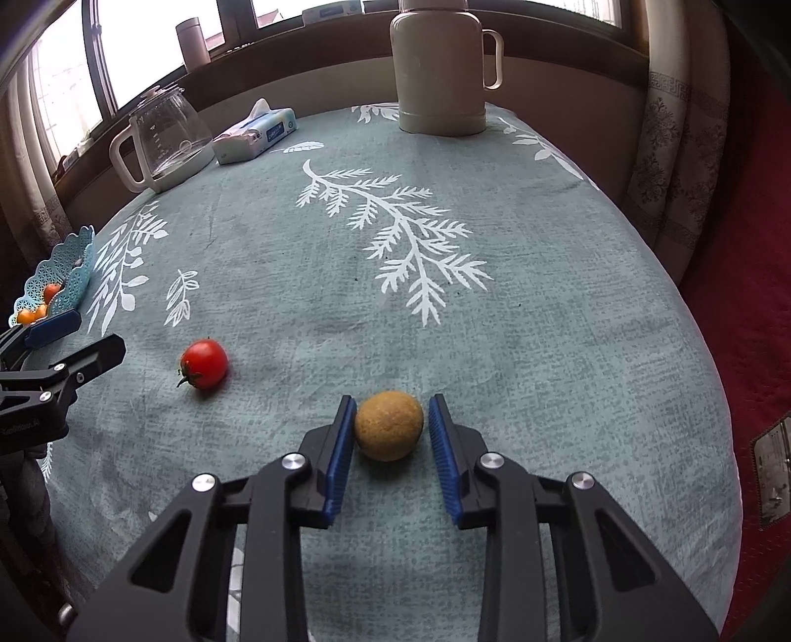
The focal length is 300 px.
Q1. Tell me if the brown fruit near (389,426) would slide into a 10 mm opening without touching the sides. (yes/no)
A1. No.

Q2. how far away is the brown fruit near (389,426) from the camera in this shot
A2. The depth is 104 mm.

